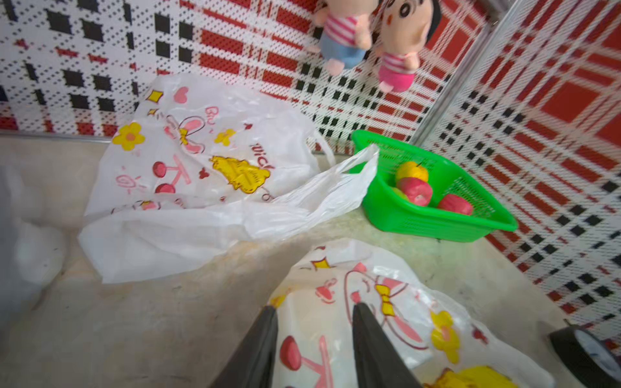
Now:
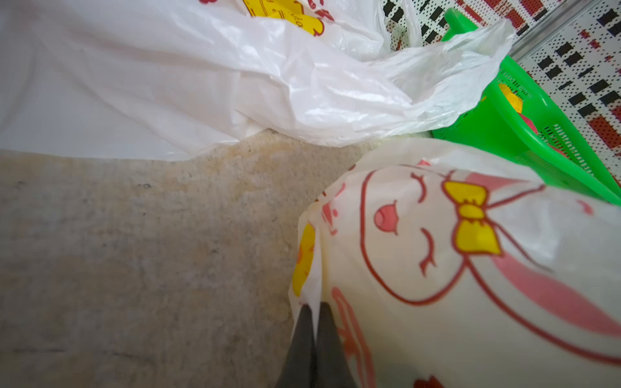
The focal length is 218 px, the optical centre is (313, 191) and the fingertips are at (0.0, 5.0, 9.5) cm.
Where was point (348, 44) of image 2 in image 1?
[287, 175]
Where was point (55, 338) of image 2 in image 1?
[143, 371]
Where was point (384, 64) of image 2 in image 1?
[302, 190]
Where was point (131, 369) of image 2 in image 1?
[180, 383]
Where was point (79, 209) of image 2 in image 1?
[148, 305]
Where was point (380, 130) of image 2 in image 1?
[297, 229]
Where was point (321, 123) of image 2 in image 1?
[264, 235]
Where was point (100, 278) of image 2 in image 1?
[161, 340]
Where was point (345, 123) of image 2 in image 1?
[276, 231]
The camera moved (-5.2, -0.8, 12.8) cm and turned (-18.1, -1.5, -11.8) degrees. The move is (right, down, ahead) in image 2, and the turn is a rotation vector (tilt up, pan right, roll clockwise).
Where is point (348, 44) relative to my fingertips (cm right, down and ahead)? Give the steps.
Same point in image 1: (287, 175)
Lens distortion: small, but non-square pixels can throw off triangulation
Estimated depth: about 22.0 cm
Right of the camera: about 3.5 cm
Down from the camera: about -13.9 cm
Offset = (right, down, depth) - fingertips = (3.5, -13.9, 22.0) - (0.0, 5.0, 9.5) = (3.5, -18.9, 12.5) cm
Between the fingers? no
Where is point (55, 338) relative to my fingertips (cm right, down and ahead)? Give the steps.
Same point in image 1: (143, 371)
Lens distortion: small
Corrected for the turn = (143, 371) rotated by (18.1, 1.5, 11.8) degrees = (156, 246)
Parallax in x = 156 - 55 = 101 px
Pixels from centre = 156 - 313 = -157 px
Depth = (focal length * move right - pixels from centre * move ahead) / parallax = (218 * (-5.2) - (-157) * 12.8) / 101 = (-1133.6 - (-2009.6)) / 101 = 876 / 101 = 8.7 cm
Right of the camera: about -10.4 cm
Down from the camera: about 5.5 cm
Offset = (right, down, depth) - fingertips = (-10.4, 5.5, 8.7) - (0.0, 5.0, 9.5) = (-10.4, 0.5, -0.8) cm
Between the fingers? no
